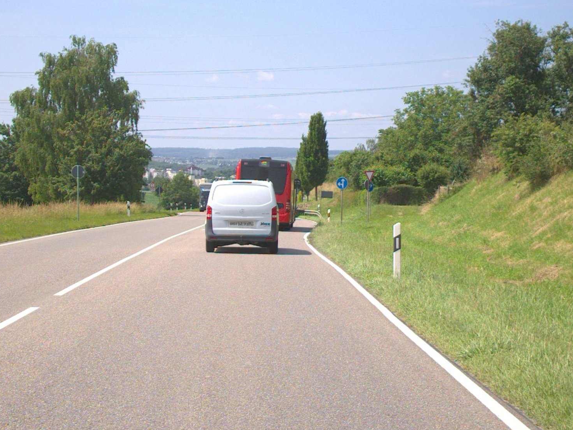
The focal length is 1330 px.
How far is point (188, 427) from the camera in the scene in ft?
28.0

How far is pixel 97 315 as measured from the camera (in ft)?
52.0

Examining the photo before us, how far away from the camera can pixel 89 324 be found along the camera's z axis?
14.8 m

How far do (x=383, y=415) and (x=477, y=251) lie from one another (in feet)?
83.6

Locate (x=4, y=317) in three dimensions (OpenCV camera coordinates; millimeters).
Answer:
(-3292, 1186, 15458)

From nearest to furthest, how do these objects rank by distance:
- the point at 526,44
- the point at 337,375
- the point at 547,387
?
the point at 547,387 < the point at 337,375 < the point at 526,44

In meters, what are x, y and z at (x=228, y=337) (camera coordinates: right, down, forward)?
(-0.61, 1.27, 13.86)

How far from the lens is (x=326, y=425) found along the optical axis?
8.68 m

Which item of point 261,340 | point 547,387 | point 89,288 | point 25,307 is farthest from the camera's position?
point 89,288

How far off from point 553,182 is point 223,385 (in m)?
30.8

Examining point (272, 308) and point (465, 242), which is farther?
point (465, 242)

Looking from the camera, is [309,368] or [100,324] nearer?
[309,368]

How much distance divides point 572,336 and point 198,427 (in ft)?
17.7

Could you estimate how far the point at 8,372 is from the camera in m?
10.8

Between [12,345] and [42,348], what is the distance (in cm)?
42

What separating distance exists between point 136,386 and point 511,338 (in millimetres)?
3943

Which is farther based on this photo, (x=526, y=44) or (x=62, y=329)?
(x=526, y=44)

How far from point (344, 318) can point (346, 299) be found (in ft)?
9.84

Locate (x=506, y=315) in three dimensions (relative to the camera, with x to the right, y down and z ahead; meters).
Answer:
(2.39, 1.09, 14.46)

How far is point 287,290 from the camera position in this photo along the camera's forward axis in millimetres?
20736

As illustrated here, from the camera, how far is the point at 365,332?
47.9 ft

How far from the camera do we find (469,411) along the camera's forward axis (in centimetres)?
934

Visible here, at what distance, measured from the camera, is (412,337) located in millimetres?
14218
